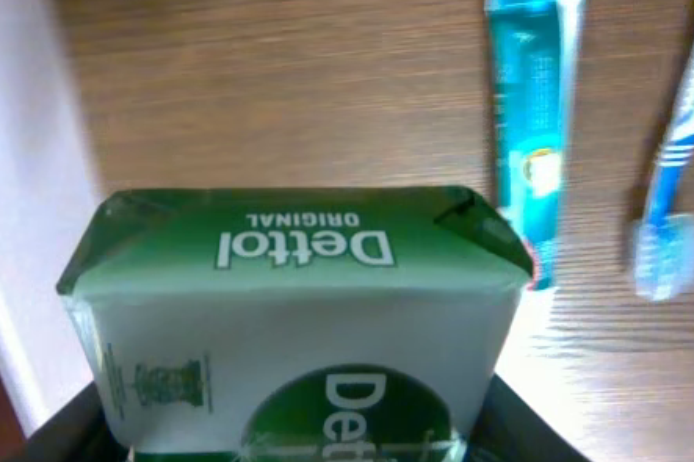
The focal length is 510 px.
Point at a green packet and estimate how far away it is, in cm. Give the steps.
Position in the image: (290, 314)
Opposite edges: (75, 327), (508, 327)
Size in the image = 508 - 75 = 433 px
Actual size ~ 5.0 cm
Distance from the camera = focal length * actual size / size in the image = 510 * 5.0 / 433 = 5.9 cm
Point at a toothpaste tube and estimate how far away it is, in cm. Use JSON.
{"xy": [534, 13], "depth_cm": 18.9}
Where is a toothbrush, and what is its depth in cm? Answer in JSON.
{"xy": [669, 238], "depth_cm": 21.3}
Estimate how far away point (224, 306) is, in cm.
5.5
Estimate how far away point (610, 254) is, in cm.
23.2
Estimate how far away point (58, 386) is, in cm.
17.2
